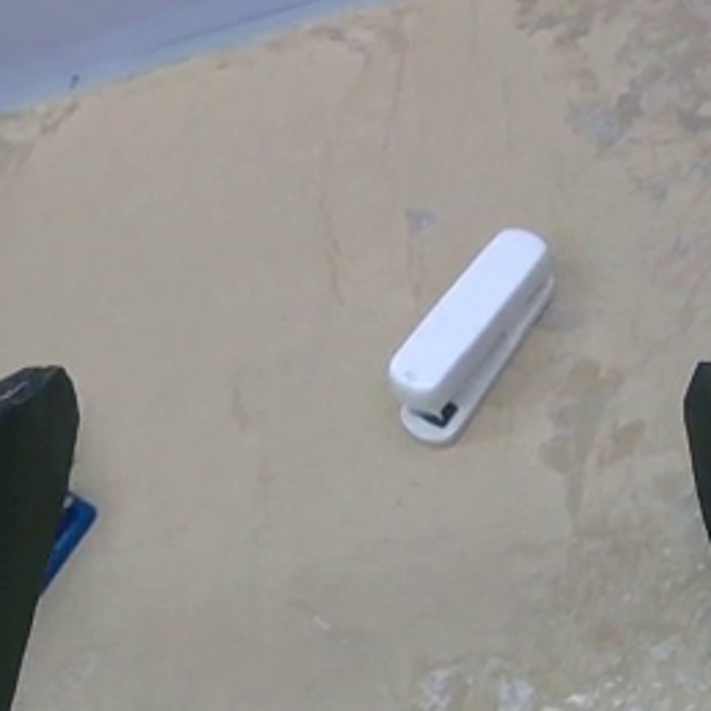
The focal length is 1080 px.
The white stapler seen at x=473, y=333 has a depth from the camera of 47.7 cm.
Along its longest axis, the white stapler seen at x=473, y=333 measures 10.9 cm.
